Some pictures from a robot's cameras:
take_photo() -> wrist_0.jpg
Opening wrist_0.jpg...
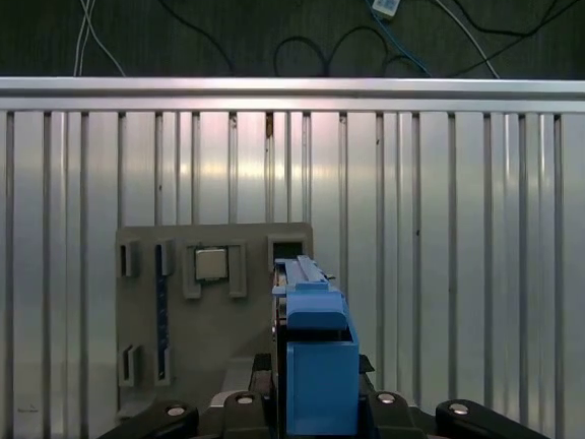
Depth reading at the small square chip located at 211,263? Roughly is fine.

41 centimetres.

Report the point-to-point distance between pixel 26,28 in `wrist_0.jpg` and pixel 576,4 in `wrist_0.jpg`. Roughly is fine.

178 centimetres.

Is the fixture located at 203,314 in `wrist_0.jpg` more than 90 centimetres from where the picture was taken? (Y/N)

N.

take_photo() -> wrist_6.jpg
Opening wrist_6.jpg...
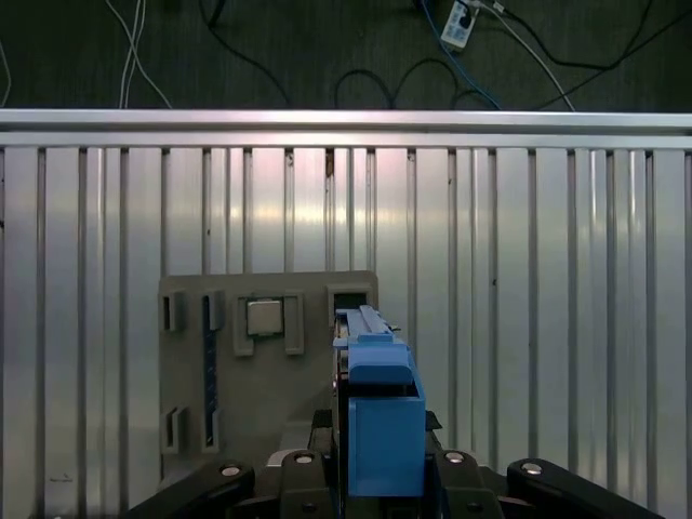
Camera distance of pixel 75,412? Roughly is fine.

41 centimetres.

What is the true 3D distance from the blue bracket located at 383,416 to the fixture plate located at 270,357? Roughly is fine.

30 centimetres.

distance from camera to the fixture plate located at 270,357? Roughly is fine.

41 centimetres.

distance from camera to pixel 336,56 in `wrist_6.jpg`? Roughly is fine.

125 centimetres.

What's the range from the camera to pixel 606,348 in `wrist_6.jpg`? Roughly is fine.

42 centimetres.

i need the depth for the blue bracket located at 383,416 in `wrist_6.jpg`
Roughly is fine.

12 centimetres.

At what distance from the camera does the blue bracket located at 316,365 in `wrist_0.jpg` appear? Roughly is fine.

12 centimetres.

